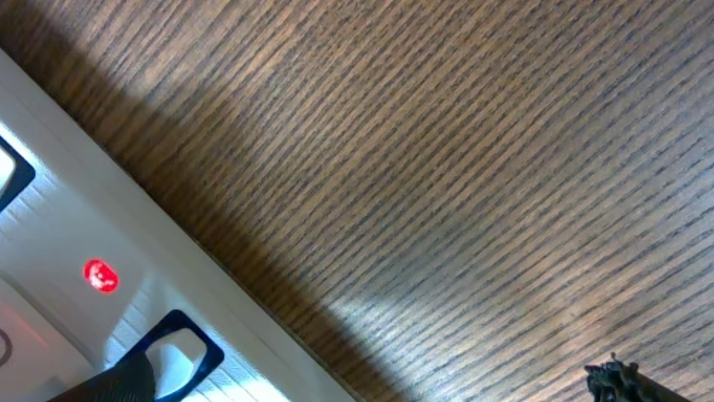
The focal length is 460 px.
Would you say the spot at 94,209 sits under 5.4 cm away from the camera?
no
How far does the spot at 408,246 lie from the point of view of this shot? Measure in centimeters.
10.5 cm
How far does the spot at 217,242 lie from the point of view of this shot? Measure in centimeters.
11.5 cm
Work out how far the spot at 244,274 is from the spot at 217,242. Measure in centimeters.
1.0 cm
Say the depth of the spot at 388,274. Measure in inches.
4.3 in
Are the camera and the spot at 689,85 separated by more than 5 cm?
yes
